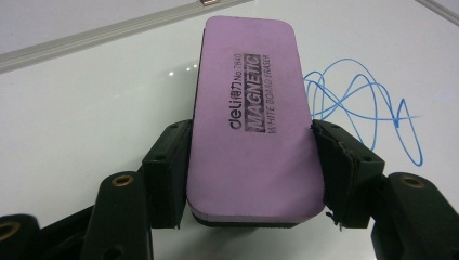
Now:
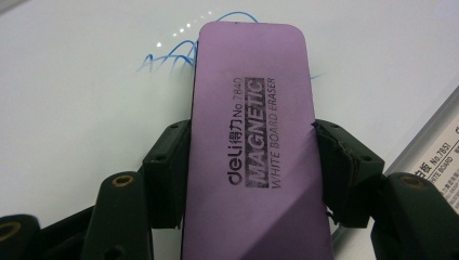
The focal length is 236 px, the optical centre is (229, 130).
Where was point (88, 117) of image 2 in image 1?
hidden
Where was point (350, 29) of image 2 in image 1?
[434, 87]
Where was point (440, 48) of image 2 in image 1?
out of view
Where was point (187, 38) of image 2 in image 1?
[314, 69]
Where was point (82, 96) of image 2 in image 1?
hidden
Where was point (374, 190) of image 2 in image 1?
on the gripper
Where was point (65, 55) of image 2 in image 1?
hidden
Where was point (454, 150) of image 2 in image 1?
out of view
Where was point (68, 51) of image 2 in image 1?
hidden
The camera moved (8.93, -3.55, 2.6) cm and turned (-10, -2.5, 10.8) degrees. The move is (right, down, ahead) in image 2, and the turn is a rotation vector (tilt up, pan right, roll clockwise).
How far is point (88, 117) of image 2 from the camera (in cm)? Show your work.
In image 1: hidden, so can't triangulate
Depth ≈ 12.9 cm
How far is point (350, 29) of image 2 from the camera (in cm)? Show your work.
In image 1: (434, 87)
Lens distortion: small
With the camera's turn undone = (434, 87) rotated by (10, 2.5, -10.8) degrees = (450, -4)
Disparity in x = 450 - 350 = 100 px
Pixels from centre = 450 - 229 = 221 px
Depth = (focal length × move right - pixels from centre × move ahead) / disparity = (236 × 8.93 - 221 × 2.6) / 100 = (2107.48 - 574.6) / 100 = 1532.88 / 100 = 15.3 cm
